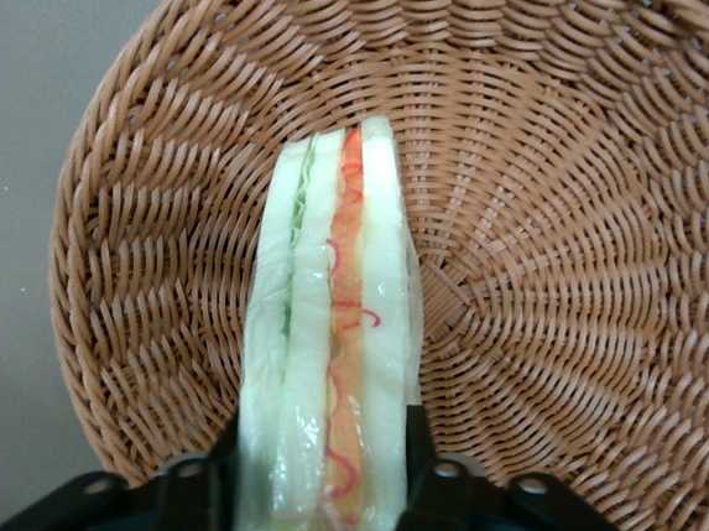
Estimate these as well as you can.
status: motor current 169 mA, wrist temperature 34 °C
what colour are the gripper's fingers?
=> black
From where this photo was taken, how far away is the sandwich @ 328,380?
=> 13.2 centimetres.
Depth-wise, which is further back, the spot at pixel 71,435 or the basket @ 566,218?
=> The spot at pixel 71,435.
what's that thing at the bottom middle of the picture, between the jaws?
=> it's a toy-like or real sandwich in clear wrapping.
What's the z-distance of the spot at pixel 120,386 from the camera?
=> 20.5 centimetres.
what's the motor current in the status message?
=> 169 mA
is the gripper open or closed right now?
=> partly open, around an object
